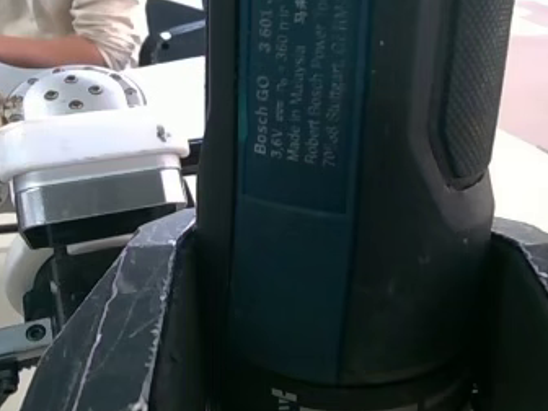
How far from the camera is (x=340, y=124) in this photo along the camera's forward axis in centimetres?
6.4

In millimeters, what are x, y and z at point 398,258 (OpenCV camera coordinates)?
(13, 6, 69)

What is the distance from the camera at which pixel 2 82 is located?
253mm

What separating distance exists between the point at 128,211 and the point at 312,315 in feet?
0.317

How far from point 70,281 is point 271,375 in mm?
126

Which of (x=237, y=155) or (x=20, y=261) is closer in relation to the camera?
(x=237, y=155)

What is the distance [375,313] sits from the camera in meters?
0.071

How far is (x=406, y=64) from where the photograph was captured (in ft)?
0.202

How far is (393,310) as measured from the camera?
0.233ft

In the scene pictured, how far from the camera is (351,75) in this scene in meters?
0.062

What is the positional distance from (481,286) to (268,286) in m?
0.028

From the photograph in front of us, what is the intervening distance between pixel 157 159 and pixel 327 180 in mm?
101

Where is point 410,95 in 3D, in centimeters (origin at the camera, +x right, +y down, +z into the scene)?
(1.4, -1.1, 6.3)

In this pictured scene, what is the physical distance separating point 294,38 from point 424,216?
0.023 m

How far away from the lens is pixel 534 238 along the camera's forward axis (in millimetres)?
79

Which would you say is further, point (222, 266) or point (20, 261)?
point (20, 261)

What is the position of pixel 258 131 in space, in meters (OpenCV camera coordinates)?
(-0.002, -0.008, 0.068)

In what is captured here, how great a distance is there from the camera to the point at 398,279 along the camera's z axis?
70 millimetres

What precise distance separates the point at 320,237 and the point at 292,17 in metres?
0.023

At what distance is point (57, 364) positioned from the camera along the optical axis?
0.208ft
